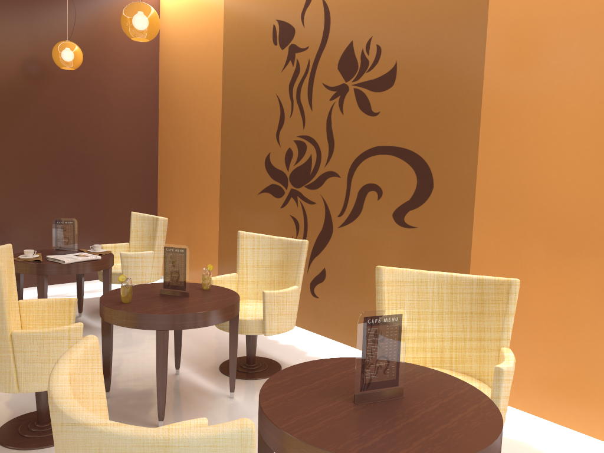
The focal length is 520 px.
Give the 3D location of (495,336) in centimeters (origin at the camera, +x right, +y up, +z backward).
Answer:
(98, -56, -267)

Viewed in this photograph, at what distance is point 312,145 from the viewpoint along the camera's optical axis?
180 inches

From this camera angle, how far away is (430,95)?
3639 millimetres

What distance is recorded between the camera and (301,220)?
15.5 ft

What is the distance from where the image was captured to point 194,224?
618 cm

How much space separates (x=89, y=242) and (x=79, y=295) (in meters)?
1.35

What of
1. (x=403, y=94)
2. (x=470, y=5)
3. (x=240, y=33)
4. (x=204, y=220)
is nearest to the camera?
(x=470, y=5)

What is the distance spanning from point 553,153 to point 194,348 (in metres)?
3.09

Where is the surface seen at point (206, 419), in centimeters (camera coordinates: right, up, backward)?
(-32, -64, -172)

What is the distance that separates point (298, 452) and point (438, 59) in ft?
9.36

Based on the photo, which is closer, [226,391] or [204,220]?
[226,391]

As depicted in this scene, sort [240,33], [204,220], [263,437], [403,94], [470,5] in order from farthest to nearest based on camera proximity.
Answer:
[204,220], [240,33], [403,94], [470,5], [263,437]

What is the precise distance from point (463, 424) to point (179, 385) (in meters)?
2.39

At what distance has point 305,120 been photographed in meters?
4.63

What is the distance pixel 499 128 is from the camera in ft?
10.7

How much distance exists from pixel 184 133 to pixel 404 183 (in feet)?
11.1

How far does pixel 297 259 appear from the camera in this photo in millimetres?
4008

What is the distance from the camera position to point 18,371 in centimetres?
259

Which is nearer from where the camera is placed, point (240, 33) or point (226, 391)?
point (226, 391)

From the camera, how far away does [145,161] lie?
6.74m

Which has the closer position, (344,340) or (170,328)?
(170,328)

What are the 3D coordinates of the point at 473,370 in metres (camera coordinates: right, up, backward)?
(0.91, -0.77, -2.78)

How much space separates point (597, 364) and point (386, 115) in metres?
2.15
